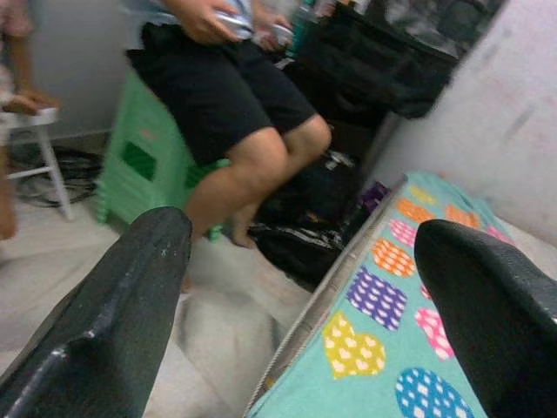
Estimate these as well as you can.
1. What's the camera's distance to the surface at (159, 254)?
about 75 millimeters
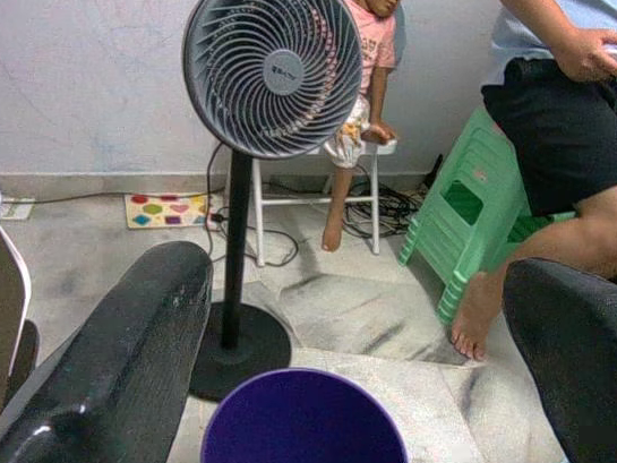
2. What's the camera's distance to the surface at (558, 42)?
about 918 millimeters
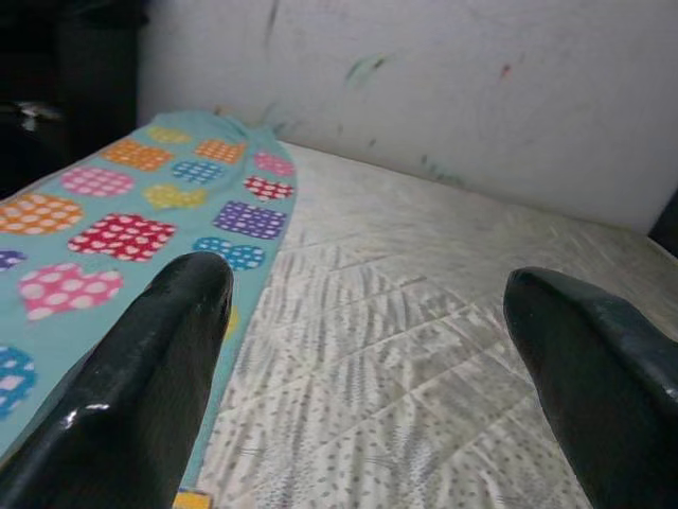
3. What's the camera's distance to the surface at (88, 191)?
about 822 millimeters
